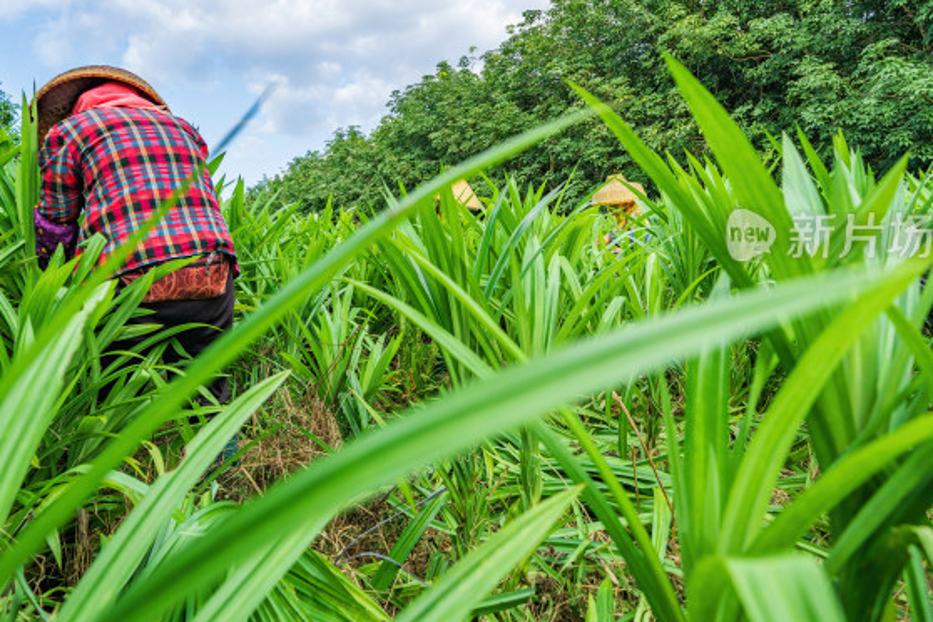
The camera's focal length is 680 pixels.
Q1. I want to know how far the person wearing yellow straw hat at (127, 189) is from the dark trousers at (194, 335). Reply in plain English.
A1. The person wearing yellow straw hat at (127, 189) and the dark trousers at (194, 335) sit about 0.47 m from each other.

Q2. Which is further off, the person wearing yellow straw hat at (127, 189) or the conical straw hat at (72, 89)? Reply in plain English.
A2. When the person wearing yellow straw hat at (127, 189) and the conical straw hat at (72, 89) are compared by camera distance, the farther is the conical straw hat.

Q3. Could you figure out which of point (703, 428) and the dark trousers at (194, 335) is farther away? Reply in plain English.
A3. Seen from the camera, of point (703, 428) and the dark trousers at (194, 335) the further one is the dark trousers at (194, 335).

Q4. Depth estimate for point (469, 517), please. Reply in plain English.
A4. The estimated depth of point (469, 517) from the camera is 1.34 m.

